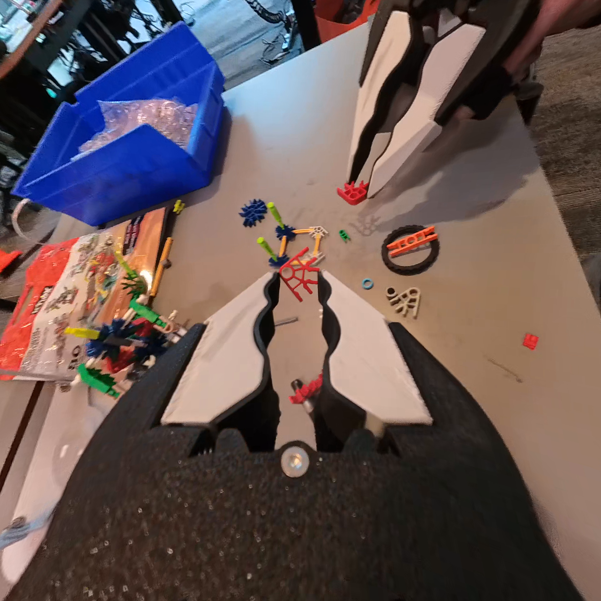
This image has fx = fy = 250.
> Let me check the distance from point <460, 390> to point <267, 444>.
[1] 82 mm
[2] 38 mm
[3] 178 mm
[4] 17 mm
[3] 178 mm
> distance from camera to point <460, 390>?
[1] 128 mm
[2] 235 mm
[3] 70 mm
[3] 70 mm
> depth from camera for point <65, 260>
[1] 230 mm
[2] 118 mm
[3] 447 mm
[3] 447 mm
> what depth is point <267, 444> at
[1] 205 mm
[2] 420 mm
[1] 205 mm
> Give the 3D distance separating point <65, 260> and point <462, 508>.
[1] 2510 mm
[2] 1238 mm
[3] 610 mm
[3] 610 mm
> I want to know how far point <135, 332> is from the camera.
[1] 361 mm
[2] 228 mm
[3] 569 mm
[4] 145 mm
[2] 228 mm
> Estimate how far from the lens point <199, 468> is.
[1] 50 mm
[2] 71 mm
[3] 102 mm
[1] 50 mm
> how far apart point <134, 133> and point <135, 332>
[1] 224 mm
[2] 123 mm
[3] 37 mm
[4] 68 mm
[1] 224 mm
